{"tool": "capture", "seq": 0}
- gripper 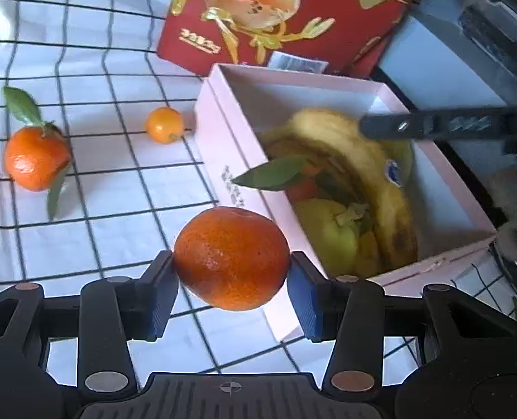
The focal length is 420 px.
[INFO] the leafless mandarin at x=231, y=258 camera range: 12.9 cm
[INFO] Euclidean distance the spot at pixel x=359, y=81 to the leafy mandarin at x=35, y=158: 29.5 cm
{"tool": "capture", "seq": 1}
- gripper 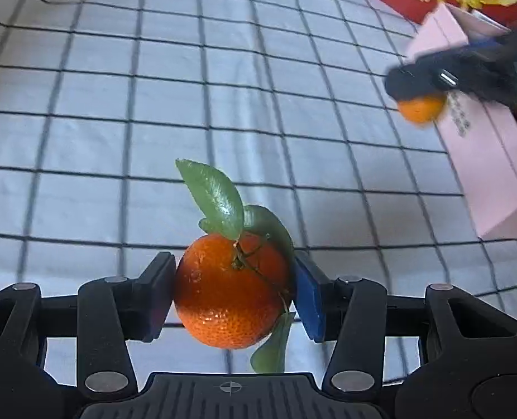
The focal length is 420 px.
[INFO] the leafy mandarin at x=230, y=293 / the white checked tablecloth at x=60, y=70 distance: 19.5 cm
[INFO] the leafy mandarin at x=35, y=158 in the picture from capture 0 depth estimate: 23.1 cm
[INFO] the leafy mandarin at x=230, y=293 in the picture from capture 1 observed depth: 12.2 cm
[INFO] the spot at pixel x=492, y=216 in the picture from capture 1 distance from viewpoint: 25.8 cm
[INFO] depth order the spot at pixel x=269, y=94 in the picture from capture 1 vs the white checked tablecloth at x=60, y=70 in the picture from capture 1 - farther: The spot at pixel x=269, y=94 in the picture from capture 1
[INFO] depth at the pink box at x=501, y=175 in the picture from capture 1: 25.1 cm
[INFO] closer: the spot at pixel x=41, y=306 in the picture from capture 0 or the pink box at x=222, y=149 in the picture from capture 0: The spot at pixel x=41, y=306 in the picture from capture 0
